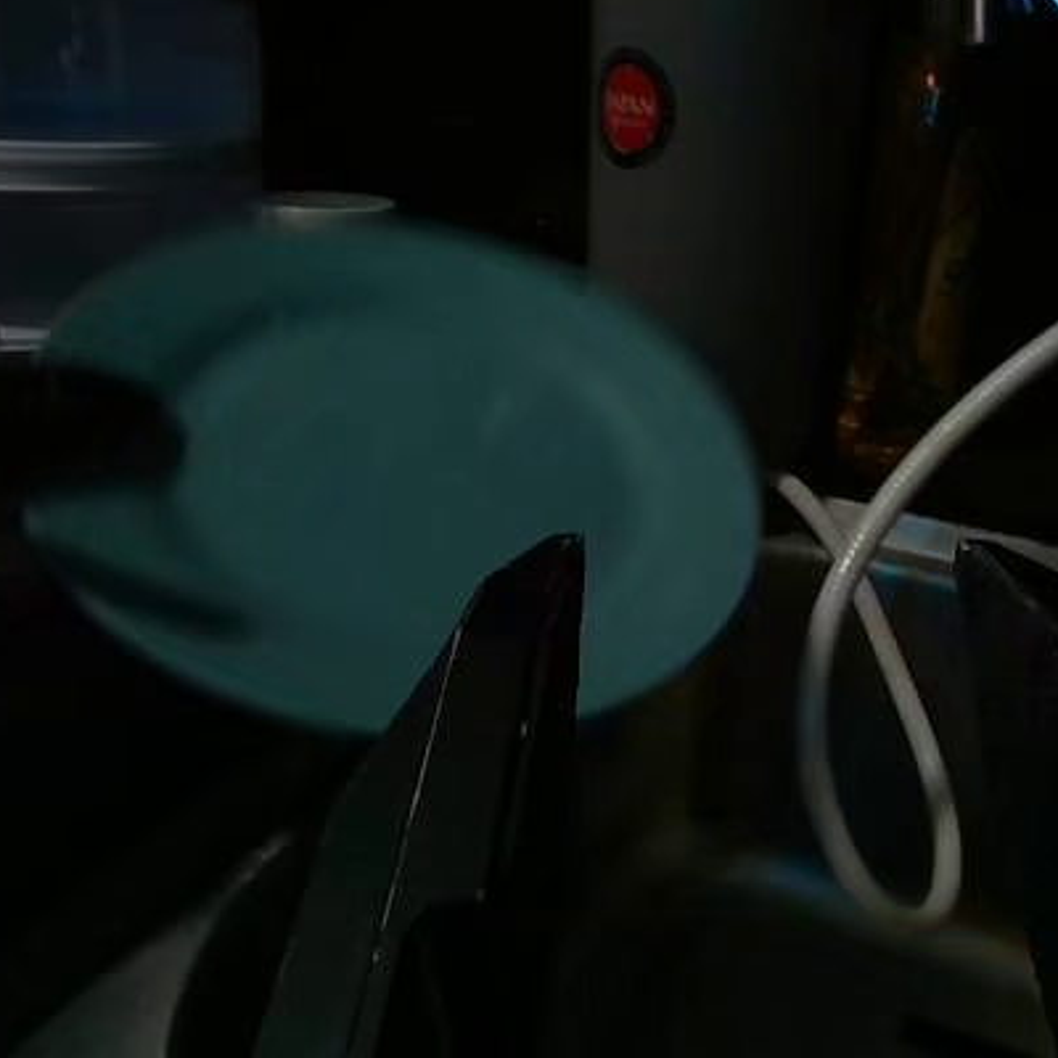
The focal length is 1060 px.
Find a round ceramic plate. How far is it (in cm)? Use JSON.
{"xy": [406, 403], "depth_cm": 31.4}
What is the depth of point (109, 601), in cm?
25.4
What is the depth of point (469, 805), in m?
0.071
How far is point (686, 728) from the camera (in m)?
0.478
